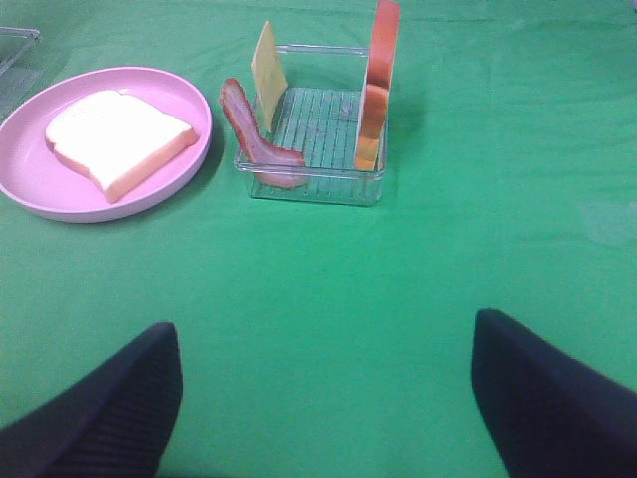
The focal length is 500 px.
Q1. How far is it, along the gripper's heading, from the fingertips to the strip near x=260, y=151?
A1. 34.7 centimetres.

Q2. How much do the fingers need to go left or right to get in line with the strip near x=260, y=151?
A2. Left 4.6 centimetres.

